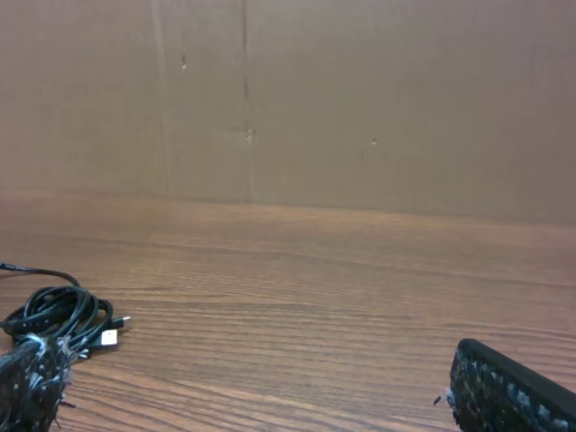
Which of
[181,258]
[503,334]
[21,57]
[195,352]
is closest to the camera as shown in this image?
[195,352]

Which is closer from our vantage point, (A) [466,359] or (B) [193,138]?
(A) [466,359]

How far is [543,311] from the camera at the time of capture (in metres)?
0.406

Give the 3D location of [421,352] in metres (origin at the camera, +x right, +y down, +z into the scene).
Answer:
(0.118, 0.121, 0.353)

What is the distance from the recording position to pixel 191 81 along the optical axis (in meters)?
0.594

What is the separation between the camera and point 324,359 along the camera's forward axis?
0.343 m

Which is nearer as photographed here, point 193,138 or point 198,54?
point 198,54

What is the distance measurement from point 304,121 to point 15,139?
21.23 inches

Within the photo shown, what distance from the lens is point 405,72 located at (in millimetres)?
544

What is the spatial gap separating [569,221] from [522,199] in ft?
0.242

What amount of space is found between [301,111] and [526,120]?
306 mm

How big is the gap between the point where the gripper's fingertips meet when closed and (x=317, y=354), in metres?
0.269

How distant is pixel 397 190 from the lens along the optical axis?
609 mm

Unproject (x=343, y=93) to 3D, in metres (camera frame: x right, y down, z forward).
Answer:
(0.079, -0.178, 0.567)

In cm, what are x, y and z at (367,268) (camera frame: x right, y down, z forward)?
(9.5, 6.3, 47.7)

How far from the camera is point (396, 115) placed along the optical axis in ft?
1.862

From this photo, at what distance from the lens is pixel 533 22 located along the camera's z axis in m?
0.499

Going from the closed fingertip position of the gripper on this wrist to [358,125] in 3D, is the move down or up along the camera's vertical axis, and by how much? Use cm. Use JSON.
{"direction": "up", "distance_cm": 16.8}

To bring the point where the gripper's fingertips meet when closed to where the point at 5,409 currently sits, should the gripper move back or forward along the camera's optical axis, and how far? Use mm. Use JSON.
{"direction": "back", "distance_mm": 25}

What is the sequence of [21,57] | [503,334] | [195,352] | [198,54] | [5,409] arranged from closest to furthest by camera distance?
[5,409], [195,352], [503,334], [198,54], [21,57]

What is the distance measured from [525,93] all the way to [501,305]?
0.297 m

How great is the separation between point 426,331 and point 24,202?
0.676 meters

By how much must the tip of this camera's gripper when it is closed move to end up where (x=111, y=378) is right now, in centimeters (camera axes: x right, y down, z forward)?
(-14.3, 10.2, 22.3)

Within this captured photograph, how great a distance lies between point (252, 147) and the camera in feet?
2.031

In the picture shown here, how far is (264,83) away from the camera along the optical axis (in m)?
0.579

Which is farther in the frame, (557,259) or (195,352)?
(557,259)

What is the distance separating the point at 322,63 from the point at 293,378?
42.4cm
